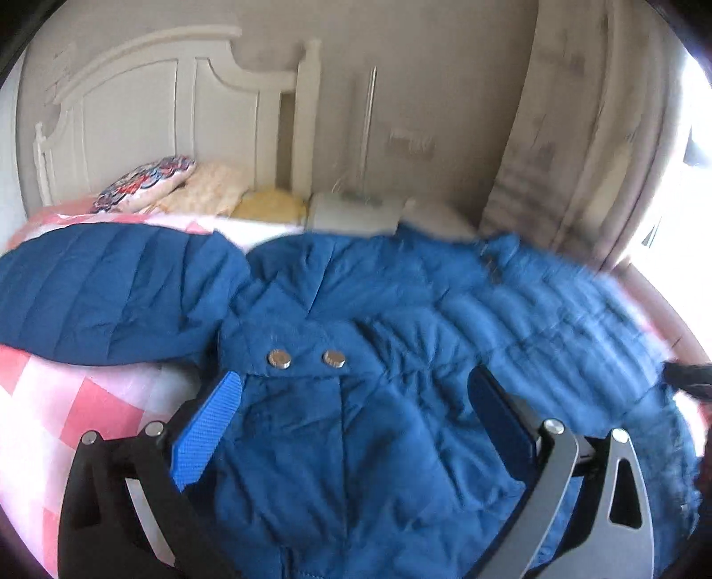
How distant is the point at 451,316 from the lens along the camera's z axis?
22.6 cm

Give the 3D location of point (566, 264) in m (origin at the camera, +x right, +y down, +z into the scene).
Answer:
(0.346, -0.045, 0.353)

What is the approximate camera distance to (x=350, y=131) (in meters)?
0.85

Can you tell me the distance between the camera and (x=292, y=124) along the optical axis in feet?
2.59

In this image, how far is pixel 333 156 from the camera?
896mm

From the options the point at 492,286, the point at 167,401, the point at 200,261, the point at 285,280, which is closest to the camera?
the point at 167,401

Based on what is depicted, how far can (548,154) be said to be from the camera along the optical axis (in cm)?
61.6

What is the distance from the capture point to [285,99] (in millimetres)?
728

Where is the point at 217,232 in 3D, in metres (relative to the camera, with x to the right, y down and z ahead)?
(-0.127, -0.055, 0.227)

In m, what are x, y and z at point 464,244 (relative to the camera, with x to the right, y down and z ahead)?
(0.148, -0.065, 0.351)

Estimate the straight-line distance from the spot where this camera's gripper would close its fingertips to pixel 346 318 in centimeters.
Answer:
8.4

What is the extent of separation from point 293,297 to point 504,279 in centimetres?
23.4

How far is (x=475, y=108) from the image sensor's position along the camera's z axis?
0.81 m

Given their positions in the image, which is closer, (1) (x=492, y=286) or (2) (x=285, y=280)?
(2) (x=285, y=280)

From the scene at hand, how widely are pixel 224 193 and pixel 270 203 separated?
0.16m

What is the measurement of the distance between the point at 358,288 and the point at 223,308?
114 millimetres

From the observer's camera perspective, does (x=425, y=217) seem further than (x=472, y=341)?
Yes

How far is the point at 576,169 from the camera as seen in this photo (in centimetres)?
53.8

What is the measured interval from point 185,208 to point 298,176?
431mm

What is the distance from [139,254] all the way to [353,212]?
696 mm

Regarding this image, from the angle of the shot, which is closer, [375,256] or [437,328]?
[437,328]

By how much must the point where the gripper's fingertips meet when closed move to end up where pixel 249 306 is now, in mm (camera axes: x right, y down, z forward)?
(-80, -24, 67)

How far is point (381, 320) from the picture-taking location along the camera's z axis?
21.2 centimetres

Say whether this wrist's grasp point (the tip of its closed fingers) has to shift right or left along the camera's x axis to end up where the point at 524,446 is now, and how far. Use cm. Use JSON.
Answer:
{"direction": "right", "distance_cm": 5.0}

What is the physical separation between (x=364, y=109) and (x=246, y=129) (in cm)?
41.2

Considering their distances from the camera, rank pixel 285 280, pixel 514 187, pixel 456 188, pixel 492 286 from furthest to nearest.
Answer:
1. pixel 456 188
2. pixel 514 187
3. pixel 492 286
4. pixel 285 280

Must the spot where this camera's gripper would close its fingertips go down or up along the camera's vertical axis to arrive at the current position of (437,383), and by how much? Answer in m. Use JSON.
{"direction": "down", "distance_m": 0.026}
